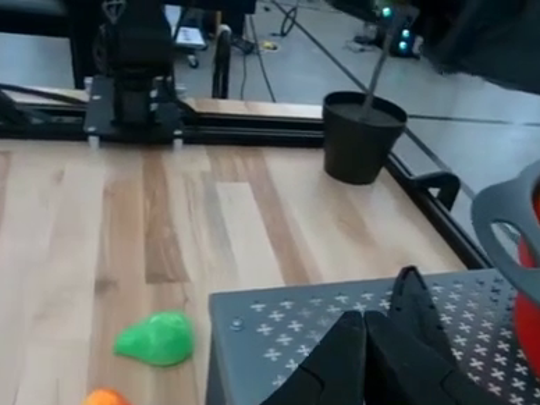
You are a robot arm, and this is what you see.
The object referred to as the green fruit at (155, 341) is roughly 5.9 centimetres long.
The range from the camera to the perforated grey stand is 23.1 centimetres.
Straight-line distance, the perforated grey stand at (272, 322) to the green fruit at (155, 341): 16.7 centimetres.
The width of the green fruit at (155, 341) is 3.9 centimetres.
